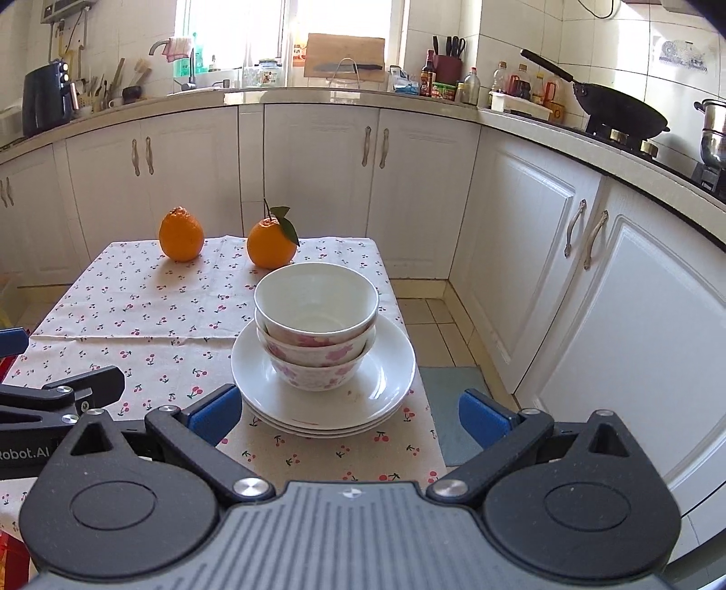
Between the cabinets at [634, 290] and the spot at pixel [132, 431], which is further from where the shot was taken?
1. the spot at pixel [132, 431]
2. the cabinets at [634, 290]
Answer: 2
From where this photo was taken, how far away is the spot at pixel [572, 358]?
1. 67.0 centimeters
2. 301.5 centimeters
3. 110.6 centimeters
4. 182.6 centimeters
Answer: 1
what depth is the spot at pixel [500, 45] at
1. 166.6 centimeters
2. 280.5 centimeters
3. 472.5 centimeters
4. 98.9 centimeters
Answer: 4
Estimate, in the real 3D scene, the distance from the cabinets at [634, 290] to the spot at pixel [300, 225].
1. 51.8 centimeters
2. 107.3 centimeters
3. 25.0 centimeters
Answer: 2
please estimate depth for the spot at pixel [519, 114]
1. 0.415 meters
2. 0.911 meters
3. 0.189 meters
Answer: 2
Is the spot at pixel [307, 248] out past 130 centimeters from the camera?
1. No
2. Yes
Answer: 1
